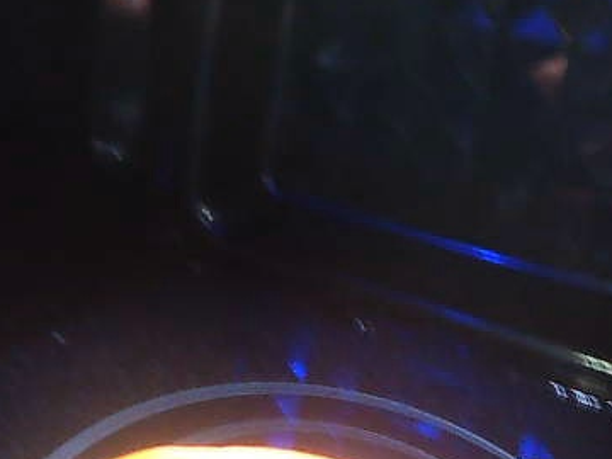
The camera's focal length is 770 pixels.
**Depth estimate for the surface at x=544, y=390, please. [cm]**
It's 29.8 cm away.

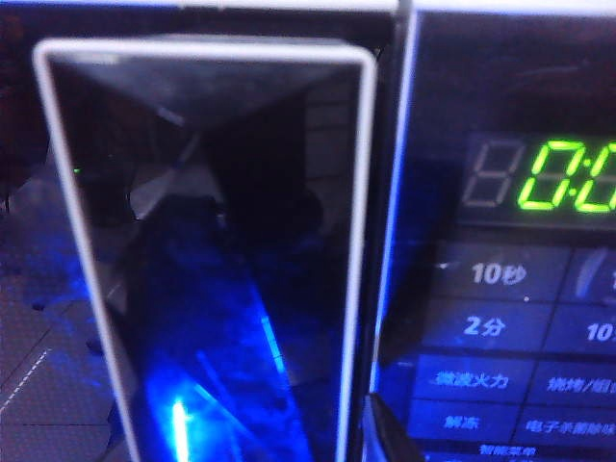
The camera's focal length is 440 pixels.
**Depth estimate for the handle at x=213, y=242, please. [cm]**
It's 5.5 cm away.

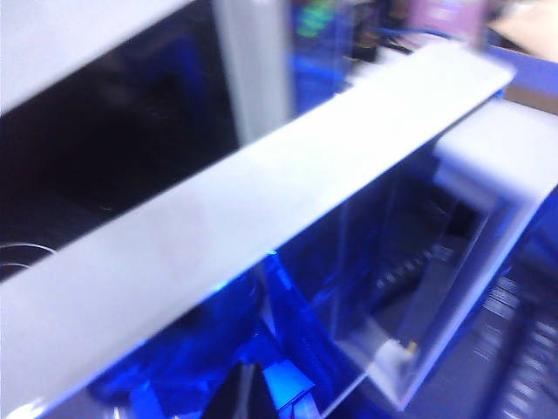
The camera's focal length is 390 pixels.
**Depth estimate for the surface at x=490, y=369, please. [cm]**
It's 56.1 cm away.

